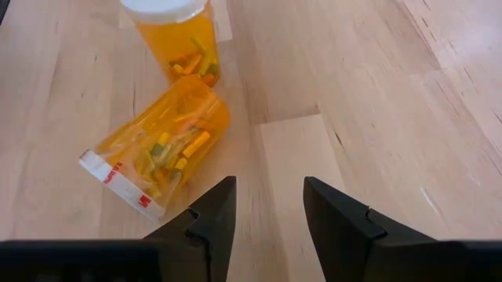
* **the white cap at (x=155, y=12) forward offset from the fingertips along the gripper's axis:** 3.4 cm
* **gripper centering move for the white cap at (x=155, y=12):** left: 5.4 cm and up: 7.2 cm
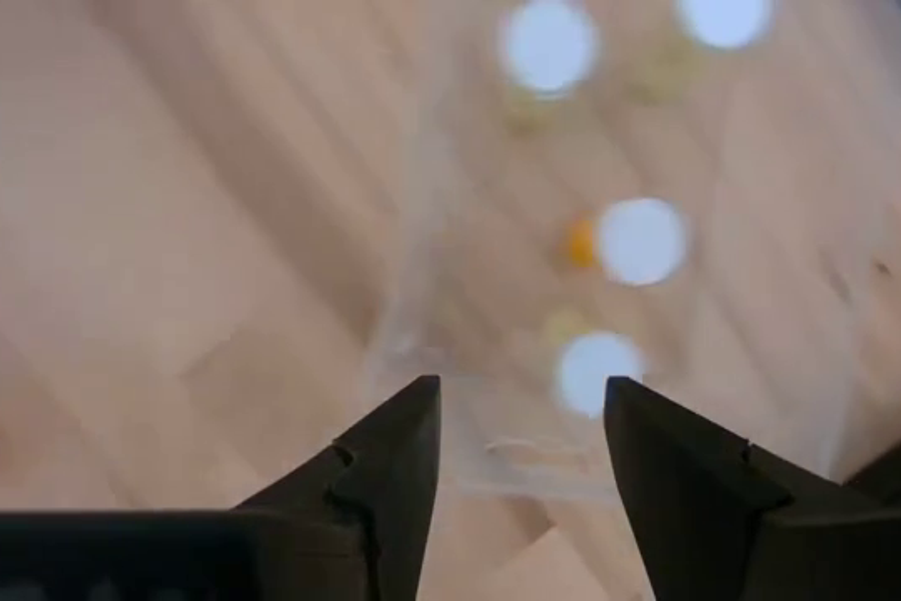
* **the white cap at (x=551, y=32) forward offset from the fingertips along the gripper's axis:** 7.5 cm
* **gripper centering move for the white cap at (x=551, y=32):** right: 1.0 cm and up: 7.5 cm
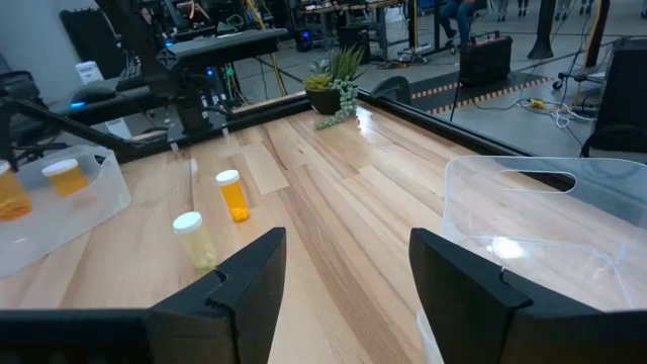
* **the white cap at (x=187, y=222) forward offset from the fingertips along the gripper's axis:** 17.5 cm
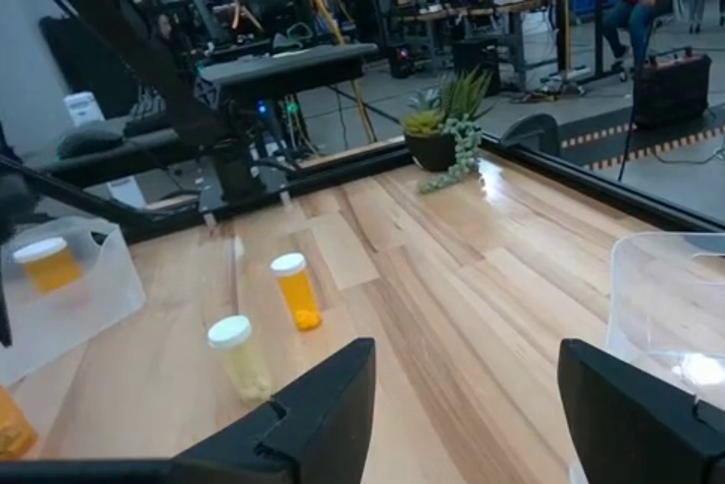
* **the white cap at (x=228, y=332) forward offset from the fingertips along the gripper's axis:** 17.6 cm
